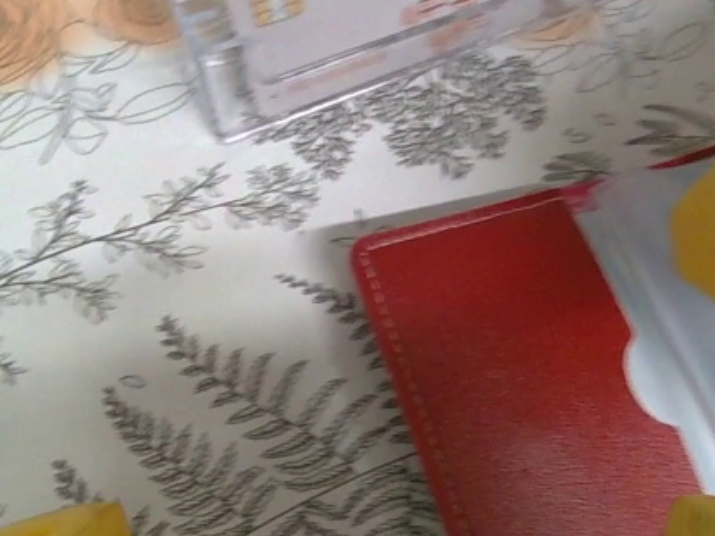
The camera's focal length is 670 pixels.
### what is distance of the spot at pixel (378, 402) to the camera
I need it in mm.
156 mm.

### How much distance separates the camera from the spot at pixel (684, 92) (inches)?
7.5 in.

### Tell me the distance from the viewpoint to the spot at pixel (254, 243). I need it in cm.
16.4 cm.

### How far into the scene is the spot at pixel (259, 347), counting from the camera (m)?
0.157 m.

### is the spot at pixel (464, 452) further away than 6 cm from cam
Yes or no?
Yes.

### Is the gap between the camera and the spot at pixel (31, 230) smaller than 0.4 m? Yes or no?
Yes.

